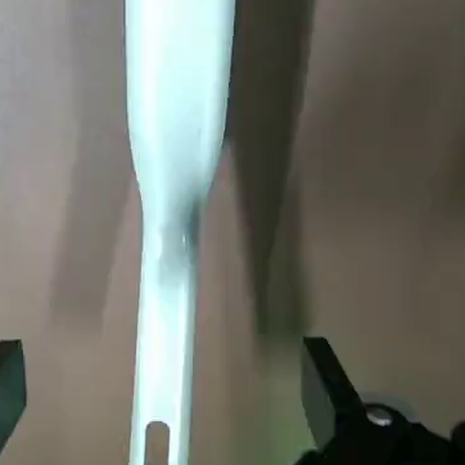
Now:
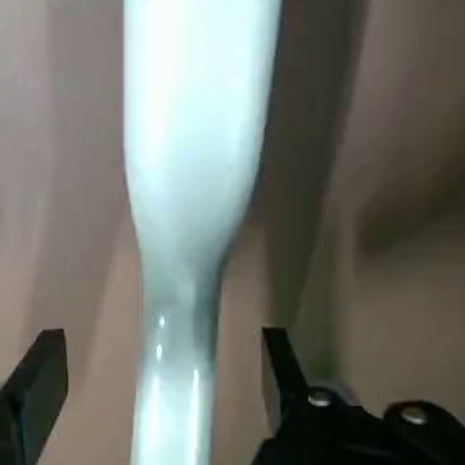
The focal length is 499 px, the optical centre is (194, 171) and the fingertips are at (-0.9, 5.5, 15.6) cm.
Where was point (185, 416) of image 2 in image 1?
[174, 319]
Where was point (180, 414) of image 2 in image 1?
[170, 318]
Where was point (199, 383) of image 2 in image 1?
[185, 293]
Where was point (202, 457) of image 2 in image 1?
[188, 358]
